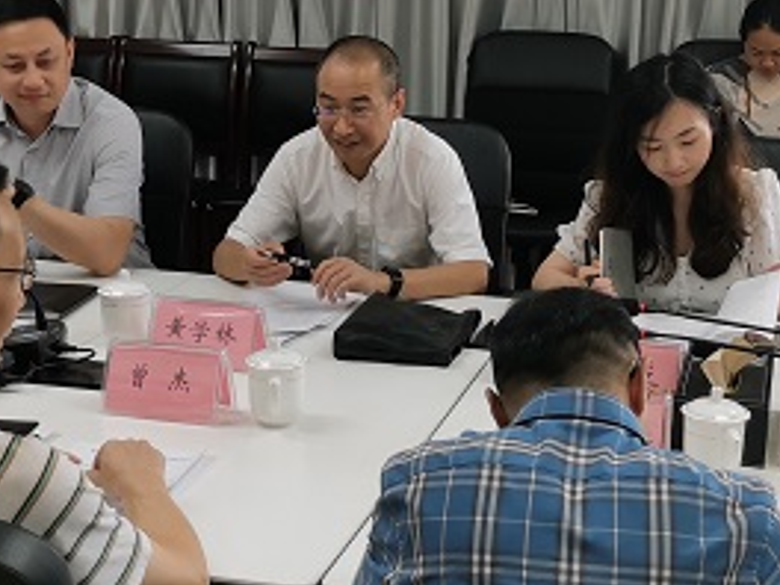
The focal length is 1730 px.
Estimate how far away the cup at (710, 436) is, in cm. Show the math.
Opposite edges: (717, 392), (717, 469)
Physical span ≈ 10.3 cm
Span in pixels = 469 - 392 = 77 px
Depth = focal length × physical span / span in pixels = 1730 × 10.3 / 77 = 231.4 cm
